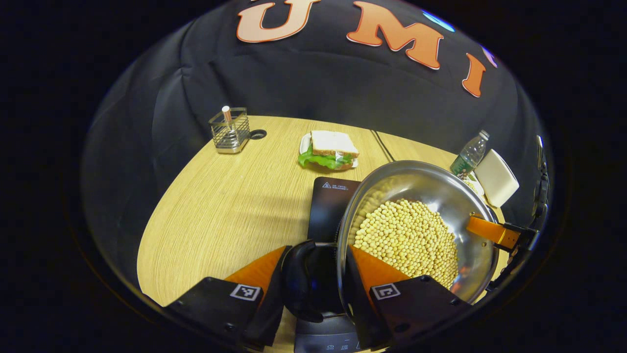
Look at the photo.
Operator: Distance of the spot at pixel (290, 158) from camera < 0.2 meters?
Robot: nope
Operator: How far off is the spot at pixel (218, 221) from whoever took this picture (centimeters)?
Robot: Maybe 24.4 centimeters.
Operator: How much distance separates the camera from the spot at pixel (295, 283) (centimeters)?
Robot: The depth is 8.2 centimeters.
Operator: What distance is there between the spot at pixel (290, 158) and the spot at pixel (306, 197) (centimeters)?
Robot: Around 13.9 centimeters.
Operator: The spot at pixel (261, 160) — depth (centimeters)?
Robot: Looks like 37.6 centimeters.
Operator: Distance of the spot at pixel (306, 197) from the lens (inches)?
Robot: About 12.1 inches from the camera.
